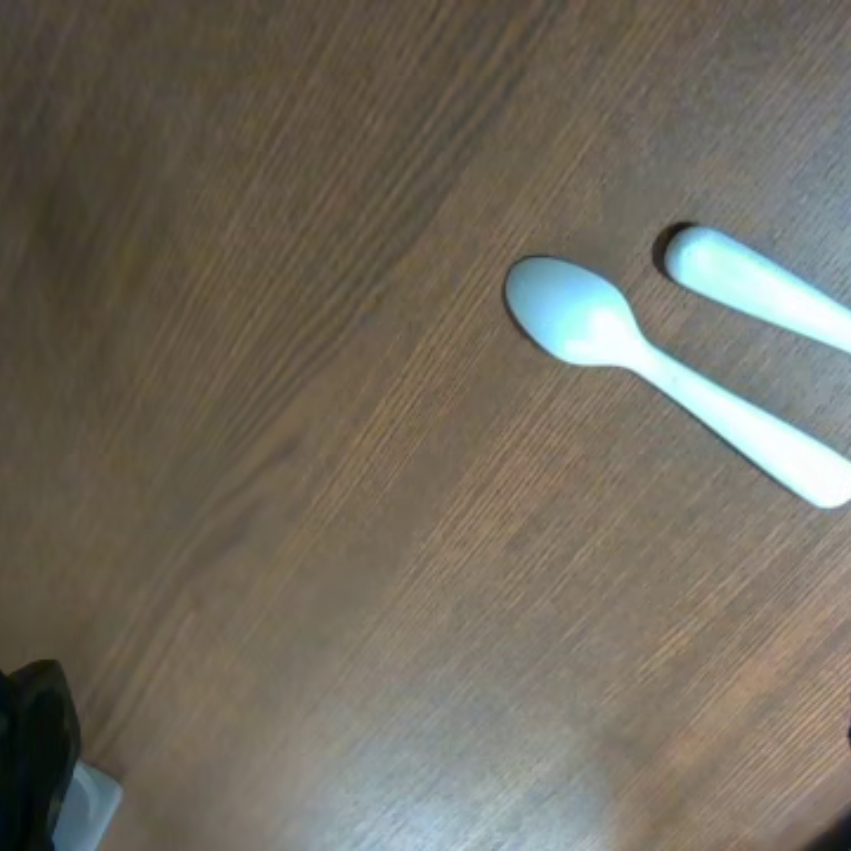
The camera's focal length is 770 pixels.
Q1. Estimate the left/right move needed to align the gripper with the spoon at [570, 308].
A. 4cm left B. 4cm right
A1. B. 4cm right

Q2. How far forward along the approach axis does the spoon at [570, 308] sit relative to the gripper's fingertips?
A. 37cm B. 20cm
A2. B. 20cm

